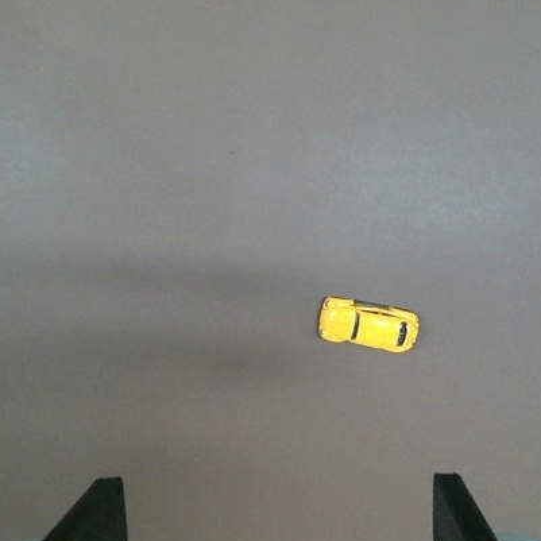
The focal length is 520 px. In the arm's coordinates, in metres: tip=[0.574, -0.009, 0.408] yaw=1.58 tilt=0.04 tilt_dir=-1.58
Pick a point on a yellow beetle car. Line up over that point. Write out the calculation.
Yellow beetle car: pixel (347, 320)
Where the gripper would land: (319, 302)
Error right in the image ≈ 0.030 m
Error up in the image ≈ -0.016 m
Image right, in the arm's axes = (cos(yaw), sin(yaw)) = (cos(1.58), sin(1.58)) = (-0.009, 1.000)
Image up, in the arm's axes = (-sin(yaw), cos(yaw)) = (-1.000, -0.009)
Move = error right × image right + error up × image up = 0.030 × (-0.009, 1.000) + (-0.016) × (-1.000, -0.009) = (0.016, 0.030) m
New position = tip + move = (0.574, -0.009) + (0.016, 0.030) = (0.590, 0.021) m
Distance to move = √(0.016² + 0.030²) = 0.034 m
Lined up before moving (within 0.02 m)? 0.034 ≥ 0.02, so no
